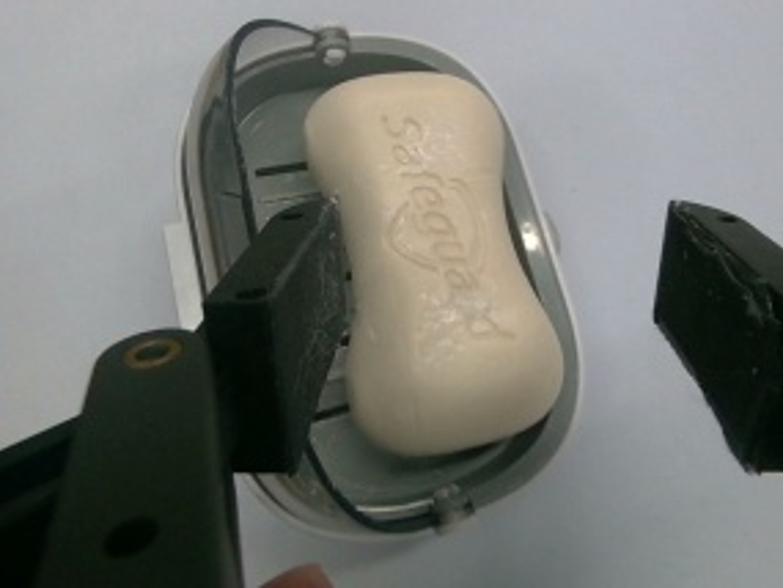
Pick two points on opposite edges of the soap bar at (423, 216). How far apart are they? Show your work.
Real size ≈ 9.0 cm
Edge pixels: (395, 76), (469, 445)
Size in the image = √((469 - 395)² + (445 - 76)²) = 376 px
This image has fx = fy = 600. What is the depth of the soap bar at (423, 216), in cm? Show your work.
Depth = focal length · real size / size in the image = 600 · 9.0 / 376 = 14.4 cm
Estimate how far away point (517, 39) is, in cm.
21.5
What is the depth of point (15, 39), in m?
0.196
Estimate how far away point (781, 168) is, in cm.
21.2
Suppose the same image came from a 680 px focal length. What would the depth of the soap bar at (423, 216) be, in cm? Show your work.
Depth = focal length · real size / size in the image = 680 · 9.0 / 376 = 16.3 cm
